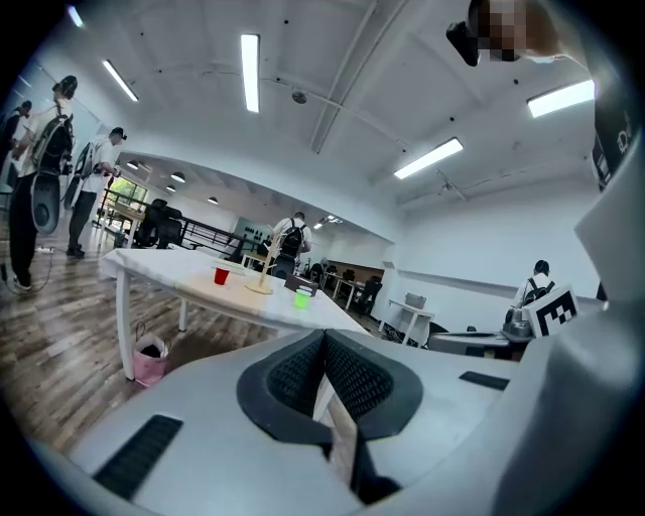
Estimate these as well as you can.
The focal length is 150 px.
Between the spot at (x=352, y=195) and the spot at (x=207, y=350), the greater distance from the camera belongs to the spot at (x=352, y=195).
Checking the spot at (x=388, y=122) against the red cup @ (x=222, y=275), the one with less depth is the red cup @ (x=222, y=275).
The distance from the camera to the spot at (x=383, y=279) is 4.38 m.
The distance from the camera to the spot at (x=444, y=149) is 1.54 m.
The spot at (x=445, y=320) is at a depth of 2.45 m.
